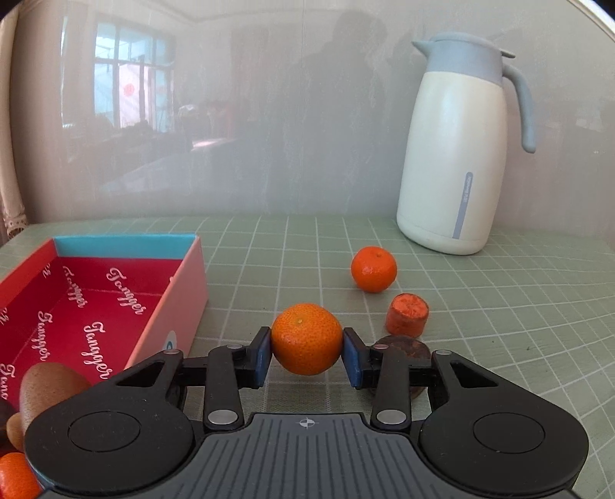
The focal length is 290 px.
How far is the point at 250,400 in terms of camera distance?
15.3 cm

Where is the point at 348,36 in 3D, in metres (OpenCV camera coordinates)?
(0.056, -0.312, 0.297)

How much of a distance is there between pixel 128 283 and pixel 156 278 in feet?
0.11

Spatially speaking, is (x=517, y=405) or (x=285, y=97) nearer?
(x=517, y=405)

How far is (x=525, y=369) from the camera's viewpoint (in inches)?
6.42

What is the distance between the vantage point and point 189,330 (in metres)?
0.18

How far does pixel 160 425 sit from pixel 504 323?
26.3 cm

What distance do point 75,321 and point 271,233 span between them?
237mm

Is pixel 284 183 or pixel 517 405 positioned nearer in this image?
pixel 517 405

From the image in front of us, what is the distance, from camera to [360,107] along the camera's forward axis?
13.74 inches

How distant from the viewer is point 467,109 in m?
0.24

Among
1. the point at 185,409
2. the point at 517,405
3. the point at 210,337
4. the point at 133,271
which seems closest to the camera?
the point at 517,405

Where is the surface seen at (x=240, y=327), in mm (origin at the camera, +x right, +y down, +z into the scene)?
(-49, 47, 206)

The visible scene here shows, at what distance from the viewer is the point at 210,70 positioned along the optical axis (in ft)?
1.05

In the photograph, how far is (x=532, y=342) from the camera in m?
0.18

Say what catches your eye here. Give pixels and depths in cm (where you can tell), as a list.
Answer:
- dark brown fruit (402, 346)
- kiwi (50, 387)
- orange cut chunk (408, 319): 19.1 cm
- red-lined box (180, 307): 16.4 cm
- tangerine (306, 337): 12.2 cm

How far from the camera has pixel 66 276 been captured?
8.43 inches

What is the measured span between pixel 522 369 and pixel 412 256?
0.18m
